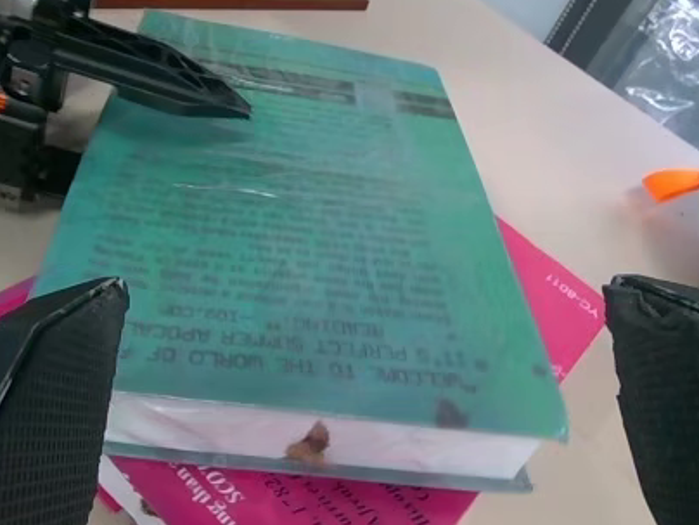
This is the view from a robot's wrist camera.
Question: How far from the camera would you say the thick teal-green book at pixel <307, 272> is?
Answer: 0.219 m

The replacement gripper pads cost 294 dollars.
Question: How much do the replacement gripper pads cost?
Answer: 294 dollars

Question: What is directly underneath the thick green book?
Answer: A bright pink book or booklet with printed text is under it.

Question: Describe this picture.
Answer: Two stacked books with printed covers lie on a pale surface, with black gripper parts at the edges of the view and a bit of orange at the right.

Question: If I'm looking through this camera, how far away is pixel <76, 321>?
Answer: 0.082 m

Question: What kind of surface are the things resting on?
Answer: They are resting on a plain, light beige surface.

